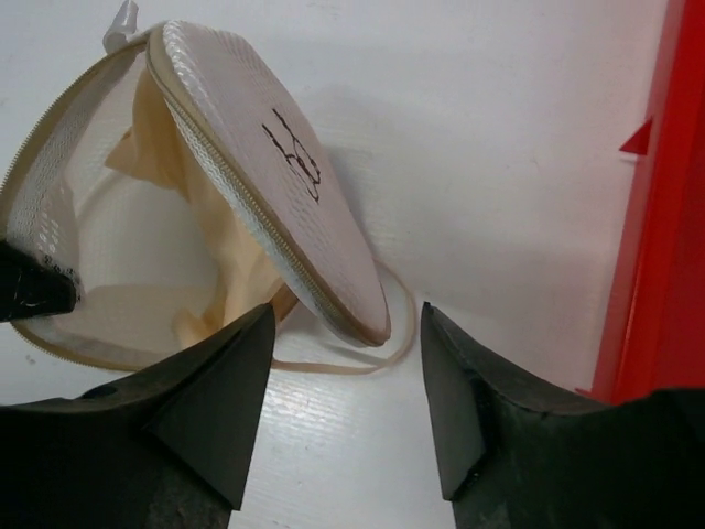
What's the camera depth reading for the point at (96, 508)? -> 5.8 centimeters.
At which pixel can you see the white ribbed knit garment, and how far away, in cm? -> Can't see any white ribbed knit garment.
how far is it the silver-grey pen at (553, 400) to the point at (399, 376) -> Not found.
